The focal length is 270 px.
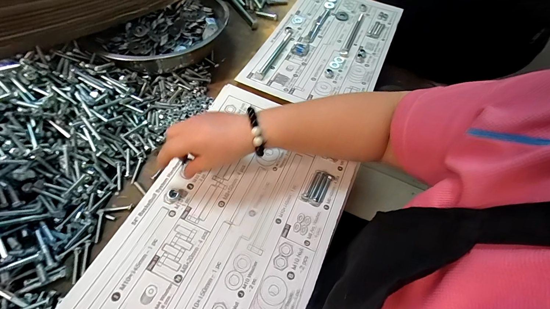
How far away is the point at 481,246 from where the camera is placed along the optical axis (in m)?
0.17

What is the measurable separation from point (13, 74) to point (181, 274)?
12.78 inches

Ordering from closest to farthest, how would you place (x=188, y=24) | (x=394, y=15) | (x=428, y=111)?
(x=428, y=111) < (x=188, y=24) < (x=394, y=15)

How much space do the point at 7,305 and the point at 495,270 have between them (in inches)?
18.19

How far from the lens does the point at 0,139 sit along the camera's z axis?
32.0 cm

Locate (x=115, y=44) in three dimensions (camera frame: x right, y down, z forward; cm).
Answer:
(-28.4, -19.7, 47.8)

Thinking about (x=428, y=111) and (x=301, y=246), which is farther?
(x=301, y=246)

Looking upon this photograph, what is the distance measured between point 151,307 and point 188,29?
473 mm

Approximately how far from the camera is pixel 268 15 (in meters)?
0.61

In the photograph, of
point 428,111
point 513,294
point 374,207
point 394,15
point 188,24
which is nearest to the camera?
point 513,294

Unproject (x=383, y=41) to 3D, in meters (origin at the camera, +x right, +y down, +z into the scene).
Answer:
(0.240, -0.250, 0.592)

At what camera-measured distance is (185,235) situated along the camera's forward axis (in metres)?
0.33

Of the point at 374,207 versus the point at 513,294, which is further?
the point at 374,207

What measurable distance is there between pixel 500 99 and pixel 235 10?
56.9cm

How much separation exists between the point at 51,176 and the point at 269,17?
1.676 feet

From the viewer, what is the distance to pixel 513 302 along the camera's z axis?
0.486ft

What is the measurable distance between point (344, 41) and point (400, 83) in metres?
0.56

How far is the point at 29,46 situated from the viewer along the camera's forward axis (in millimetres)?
363

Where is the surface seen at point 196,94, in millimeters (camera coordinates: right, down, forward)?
(-141, -107, 478)

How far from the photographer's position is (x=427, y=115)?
0.848 ft

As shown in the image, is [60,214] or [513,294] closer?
[513,294]

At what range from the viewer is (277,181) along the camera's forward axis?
37.3 centimetres

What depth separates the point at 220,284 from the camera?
0.30 metres
